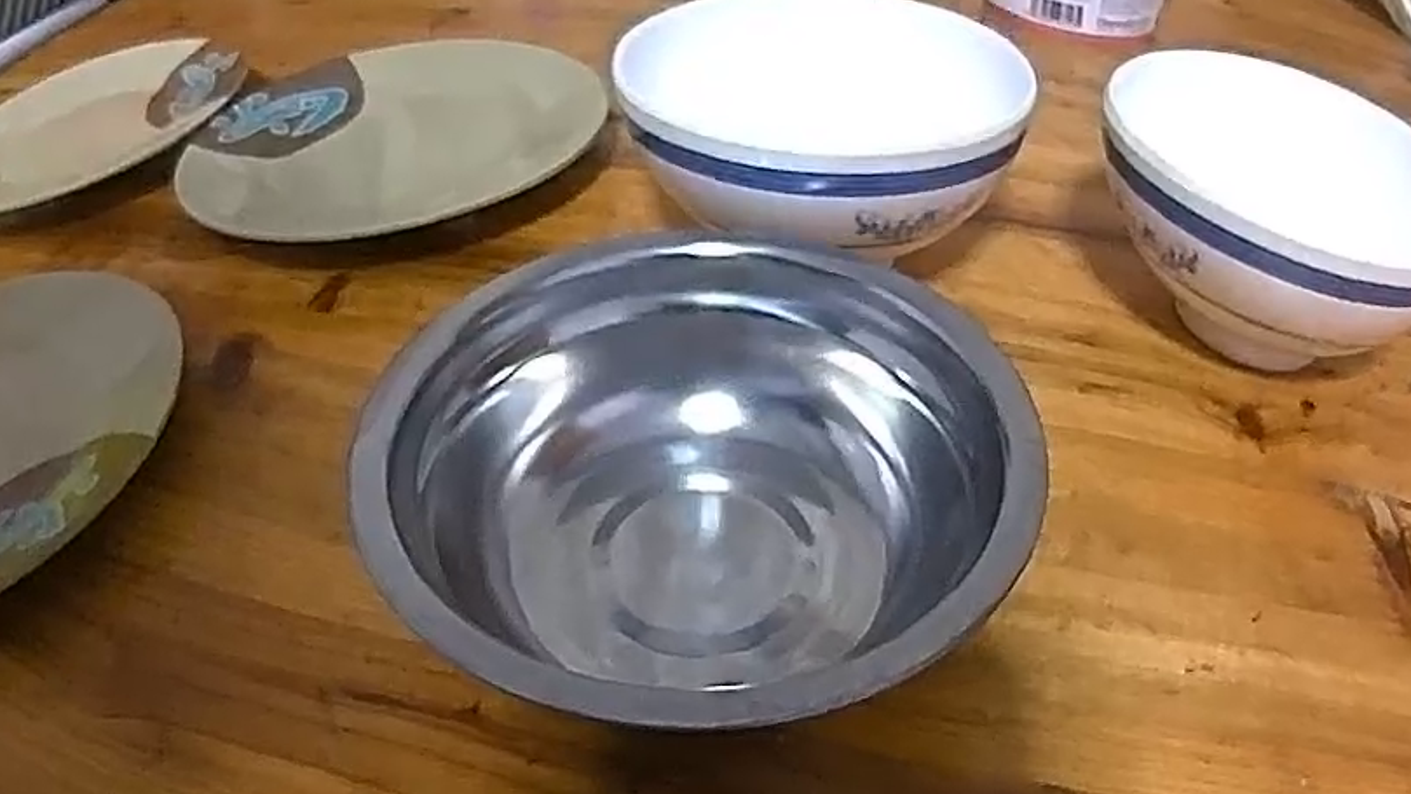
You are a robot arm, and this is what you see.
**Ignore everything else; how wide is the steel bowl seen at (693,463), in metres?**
0.128

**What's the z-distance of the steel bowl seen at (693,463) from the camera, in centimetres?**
23.7

